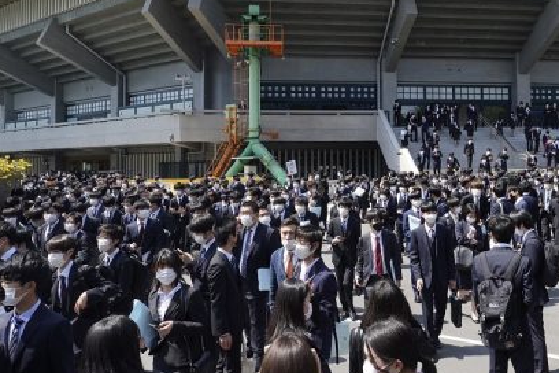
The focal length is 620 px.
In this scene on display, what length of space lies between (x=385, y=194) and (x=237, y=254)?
758 centimetres

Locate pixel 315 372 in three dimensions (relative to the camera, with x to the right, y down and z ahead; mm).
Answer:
(145, 710, 2459)

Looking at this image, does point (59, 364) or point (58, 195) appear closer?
point (59, 364)

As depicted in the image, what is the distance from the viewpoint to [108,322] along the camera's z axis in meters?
3.03

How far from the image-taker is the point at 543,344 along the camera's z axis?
5.84 meters

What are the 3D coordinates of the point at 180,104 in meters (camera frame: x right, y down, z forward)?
(-5.55, -4.66, 36.09)

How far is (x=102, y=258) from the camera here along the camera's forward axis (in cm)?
679

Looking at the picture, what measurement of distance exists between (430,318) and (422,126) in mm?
22133

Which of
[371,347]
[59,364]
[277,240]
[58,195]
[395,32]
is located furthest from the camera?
[395,32]

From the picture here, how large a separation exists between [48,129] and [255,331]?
35914 millimetres

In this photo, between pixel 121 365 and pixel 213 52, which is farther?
pixel 213 52

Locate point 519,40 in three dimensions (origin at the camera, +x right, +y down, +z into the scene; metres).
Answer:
(13.94, -8.46, 34.50)

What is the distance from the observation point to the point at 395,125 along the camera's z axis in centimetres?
3296

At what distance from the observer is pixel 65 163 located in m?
44.7

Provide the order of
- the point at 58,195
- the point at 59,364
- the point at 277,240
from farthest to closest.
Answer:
the point at 58,195 > the point at 277,240 > the point at 59,364

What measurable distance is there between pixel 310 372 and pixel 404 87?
34.8 m

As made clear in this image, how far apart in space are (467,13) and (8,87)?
35105 mm

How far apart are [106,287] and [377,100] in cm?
3156

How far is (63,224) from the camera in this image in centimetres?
962

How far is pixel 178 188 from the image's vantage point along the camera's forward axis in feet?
59.6

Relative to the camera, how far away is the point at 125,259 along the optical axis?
21.6 ft

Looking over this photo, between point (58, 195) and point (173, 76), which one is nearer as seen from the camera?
point (58, 195)

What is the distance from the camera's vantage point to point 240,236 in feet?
28.0
